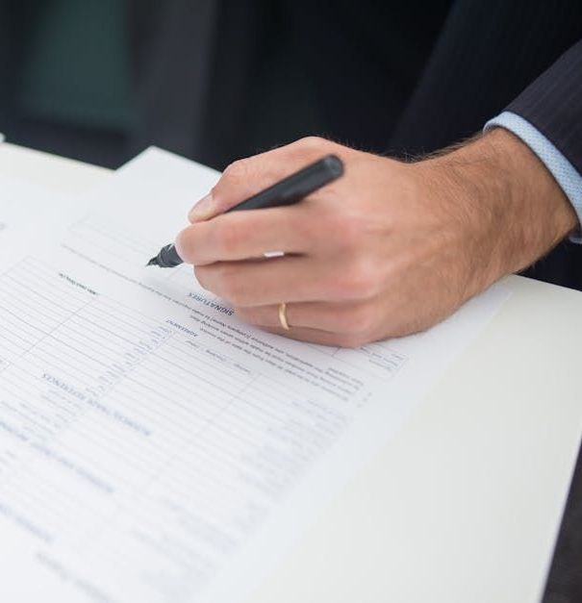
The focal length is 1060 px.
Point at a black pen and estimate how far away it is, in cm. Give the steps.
Pixel: (272, 197)
Edges: (147, 264), (340, 161)
Span in pixels = √((340 − 147)² + (264 − 161)²) = 219 px
True span ≈ 10.8 cm
Distance from the camera = focal length × true span / span in pixels = 1060 × 10.8 / 219 = 52.3 cm
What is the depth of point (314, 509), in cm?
50.3
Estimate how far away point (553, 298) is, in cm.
62.3
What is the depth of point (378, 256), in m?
0.56
